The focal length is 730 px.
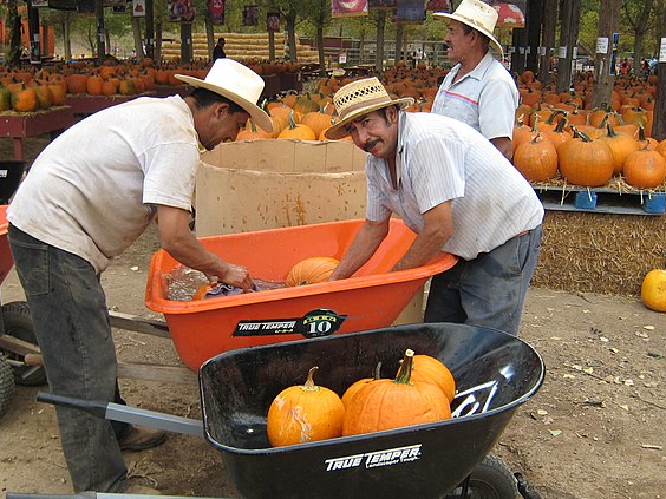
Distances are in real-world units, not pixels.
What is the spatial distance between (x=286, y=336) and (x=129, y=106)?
106 cm

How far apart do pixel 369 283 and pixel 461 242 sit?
1.74ft

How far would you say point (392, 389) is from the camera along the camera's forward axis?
227 cm

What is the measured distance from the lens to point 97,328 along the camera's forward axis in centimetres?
286

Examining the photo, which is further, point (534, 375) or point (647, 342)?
point (647, 342)

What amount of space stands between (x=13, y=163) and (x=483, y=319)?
3661 mm

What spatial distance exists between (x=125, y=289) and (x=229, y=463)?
3.94 metres

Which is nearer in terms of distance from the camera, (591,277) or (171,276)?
(171,276)

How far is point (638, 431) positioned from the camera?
3794 mm

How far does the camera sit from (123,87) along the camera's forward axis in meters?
12.0

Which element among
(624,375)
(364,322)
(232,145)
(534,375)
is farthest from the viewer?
(232,145)

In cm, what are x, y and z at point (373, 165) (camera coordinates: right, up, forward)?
(17, 35, 305)

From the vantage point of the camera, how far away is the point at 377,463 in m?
2.09

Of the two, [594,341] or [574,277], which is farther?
[574,277]

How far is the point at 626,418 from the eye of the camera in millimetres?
3918

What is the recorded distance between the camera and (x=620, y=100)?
9.18 metres

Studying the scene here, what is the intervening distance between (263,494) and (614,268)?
14.5ft

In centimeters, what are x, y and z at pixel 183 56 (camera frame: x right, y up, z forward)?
(-514, 667, 2519)

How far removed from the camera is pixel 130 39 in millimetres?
58630

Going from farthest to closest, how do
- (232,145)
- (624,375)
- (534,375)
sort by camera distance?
(232,145), (624,375), (534,375)

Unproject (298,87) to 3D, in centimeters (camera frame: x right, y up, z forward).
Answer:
(-104, 482, 2184)

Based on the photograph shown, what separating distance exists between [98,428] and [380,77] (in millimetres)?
11909

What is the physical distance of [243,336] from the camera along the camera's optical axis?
2828mm
